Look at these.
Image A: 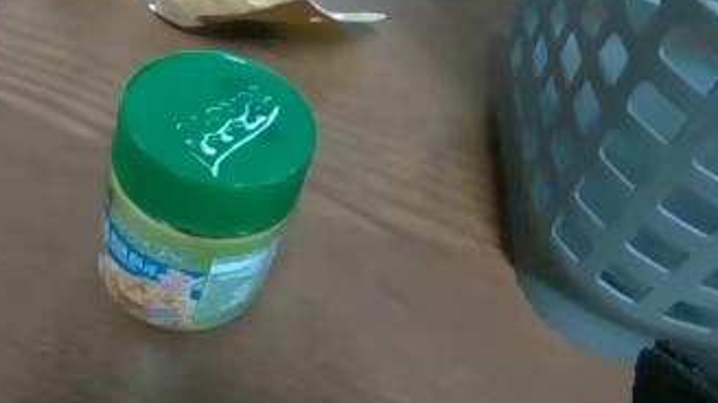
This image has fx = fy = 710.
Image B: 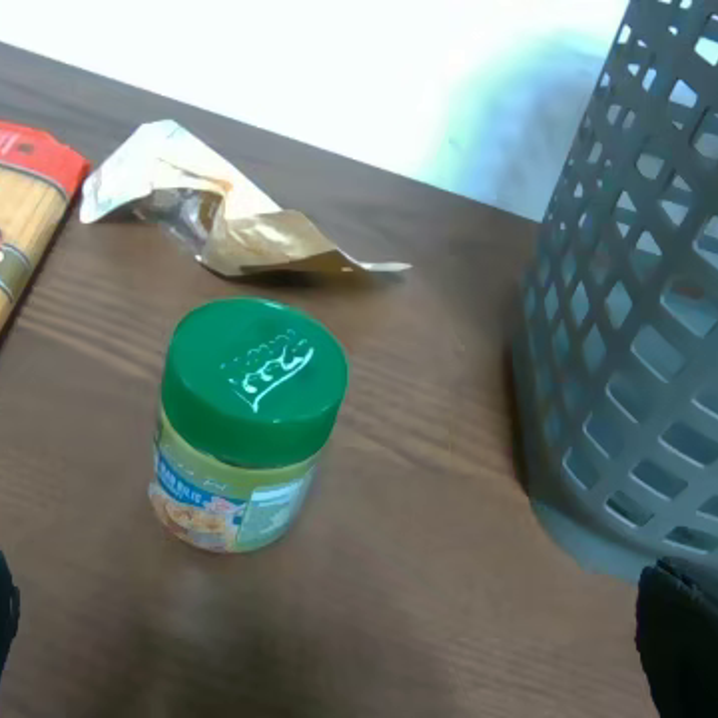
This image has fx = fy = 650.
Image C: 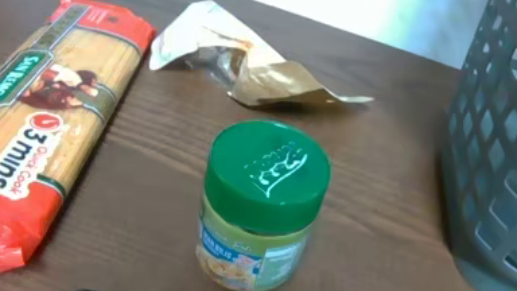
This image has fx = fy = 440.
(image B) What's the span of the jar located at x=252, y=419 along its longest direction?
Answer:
Approx. 10.2 cm
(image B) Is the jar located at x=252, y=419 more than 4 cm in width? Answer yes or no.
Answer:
Yes
